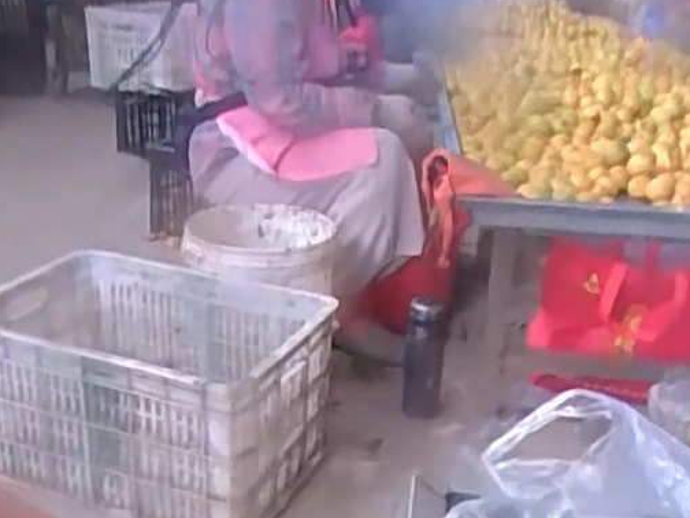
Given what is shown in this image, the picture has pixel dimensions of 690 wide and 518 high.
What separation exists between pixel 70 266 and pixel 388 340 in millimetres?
813

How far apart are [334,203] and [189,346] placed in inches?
26.20

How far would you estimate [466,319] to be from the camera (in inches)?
80.60

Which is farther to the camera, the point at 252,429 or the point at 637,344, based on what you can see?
the point at 637,344

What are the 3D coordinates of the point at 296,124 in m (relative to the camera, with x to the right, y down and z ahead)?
(-0.123, -0.342, 2.274)

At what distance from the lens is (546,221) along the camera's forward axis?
1.706m

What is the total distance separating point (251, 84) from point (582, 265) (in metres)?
0.974

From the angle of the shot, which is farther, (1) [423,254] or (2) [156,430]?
(1) [423,254]

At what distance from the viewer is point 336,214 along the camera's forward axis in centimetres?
216.0

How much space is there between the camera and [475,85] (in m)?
2.484

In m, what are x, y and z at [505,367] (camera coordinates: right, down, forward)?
(0.374, 0.253, 2.073)

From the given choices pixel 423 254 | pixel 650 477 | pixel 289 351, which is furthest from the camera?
pixel 423 254

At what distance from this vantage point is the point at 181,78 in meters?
2.737

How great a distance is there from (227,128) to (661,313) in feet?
4.446

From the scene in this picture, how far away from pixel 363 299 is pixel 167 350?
66.5cm

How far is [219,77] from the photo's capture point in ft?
7.902

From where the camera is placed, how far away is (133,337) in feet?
5.624

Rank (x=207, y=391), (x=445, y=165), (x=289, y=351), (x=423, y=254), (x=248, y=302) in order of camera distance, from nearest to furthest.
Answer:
1. (x=207, y=391)
2. (x=289, y=351)
3. (x=248, y=302)
4. (x=445, y=165)
5. (x=423, y=254)

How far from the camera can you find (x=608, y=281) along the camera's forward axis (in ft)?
5.686

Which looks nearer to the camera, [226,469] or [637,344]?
[226,469]

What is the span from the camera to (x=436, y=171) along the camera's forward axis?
1755 mm

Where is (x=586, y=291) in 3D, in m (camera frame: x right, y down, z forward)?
(0.480, 0.064, 1.775)

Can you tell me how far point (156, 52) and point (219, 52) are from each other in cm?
58.5
